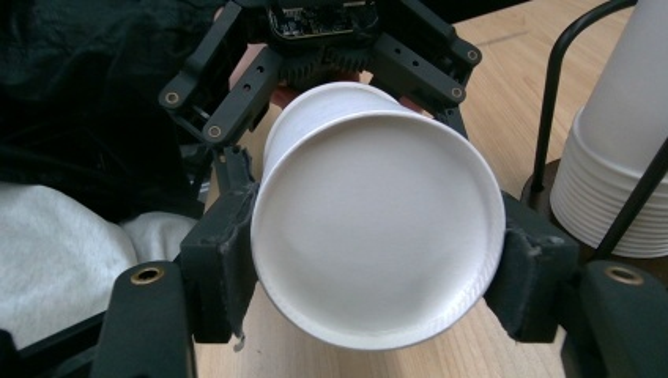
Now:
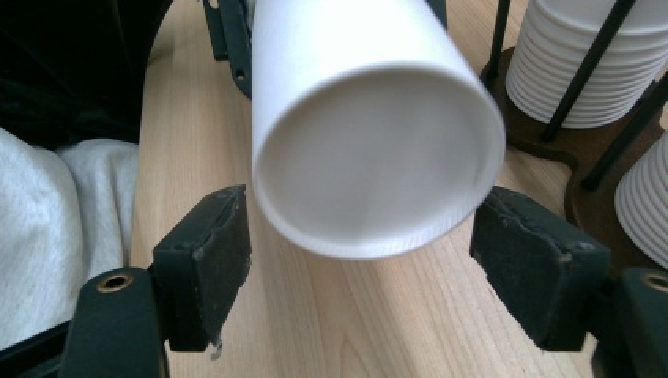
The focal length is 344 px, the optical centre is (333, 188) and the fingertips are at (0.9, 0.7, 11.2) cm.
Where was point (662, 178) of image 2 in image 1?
out of view
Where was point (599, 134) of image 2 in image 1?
[651, 264]
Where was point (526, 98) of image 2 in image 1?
[572, 221]
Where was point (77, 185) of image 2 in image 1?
[137, 253]
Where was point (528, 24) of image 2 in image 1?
[570, 157]
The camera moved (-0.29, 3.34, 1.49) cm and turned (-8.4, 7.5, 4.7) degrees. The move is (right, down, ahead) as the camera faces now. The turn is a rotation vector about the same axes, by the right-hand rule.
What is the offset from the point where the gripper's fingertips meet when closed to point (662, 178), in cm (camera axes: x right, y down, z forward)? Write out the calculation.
Match in image 1: out of view, so can't triangulate
Depth by eye ≈ 14.8 cm
Right of the camera = (x − centre x) × depth / focal length = (662 − 333) × 14.8 / 344 = 14.2 cm
Down from the camera = (y − centre y) × depth / focal length = (178 − 188) × 14.8 / 344 = -0.4 cm
From the fingertips = (right, down, depth) − fingertips = (14.2, -0.4, 14.8) − (0.9, 0.7, 11.2) = (13.3, -1.1, 3.6) cm
If I closed now, would that point be between the fingertips? no
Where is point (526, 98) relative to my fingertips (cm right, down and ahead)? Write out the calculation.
Match in image 1: (572, 221)
Lens distortion: small
With the camera's turn undone = (572, 221) rotated by (8.4, -7.5, -4.7) degrees = (510, 153)
Parallax in y = 153 − 98 = 55 px
Pixels from centre = 153 − 188 = -35 px
Depth = (focal length × move down − pixels from centre × move ahead) / parallax = (344 × 3.34 − (-35) × 1.49) / 55 = (1148.96 − (-52.15)) / 55 = 1201.11 / 55 = 21.8 cm
Right of the camera ≈ 12.4 cm
Down from the camera ≈ -5.8 cm
From the fingertips = (right, down, depth) − fingertips = (12.4, -5.8, 21.8) − (0.9, 0.7, 11.2) = (11.5, -6.5, 10.6) cm
If I closed now, would that point be between the fingertips? no
